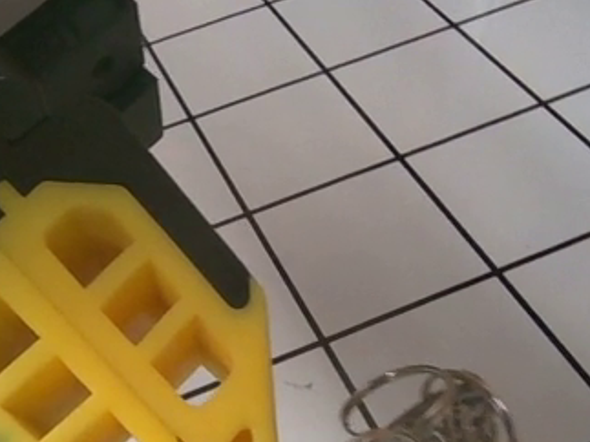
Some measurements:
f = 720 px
> What's the depth to pixel (543, 13)?
1) 54.9 cm
2) 110.2 cm
1
> Less than 87 cm between the lens and pixel (422, 77)?
1) Yes
2) No
1
> Range to pixel (30, 311)?
1) 6.4 cm
2) 9.6 cm
2
> What is the direct line distance between pixel (362, 165) and pixel (201, 6)?
1) 12.2 cm
2) 22.3 cm
3) 40.8 cm
4) 6.7 cm
2
